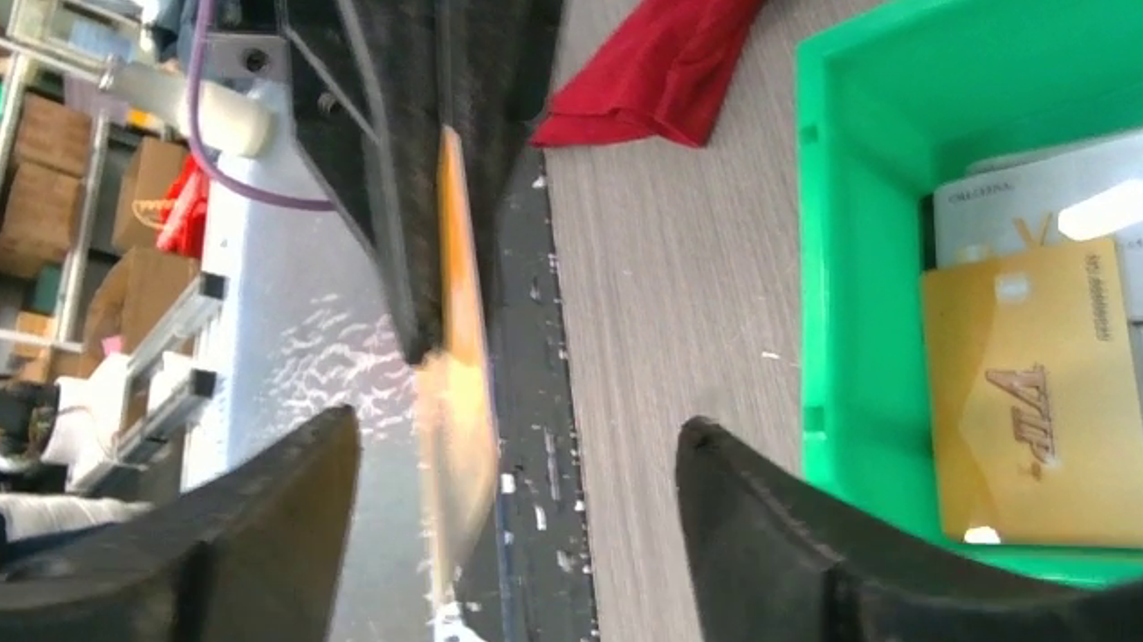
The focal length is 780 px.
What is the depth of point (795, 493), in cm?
10.2
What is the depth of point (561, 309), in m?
0.433
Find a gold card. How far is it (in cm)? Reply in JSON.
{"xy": [1046, 471], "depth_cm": 21.5}
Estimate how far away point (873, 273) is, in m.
0.239
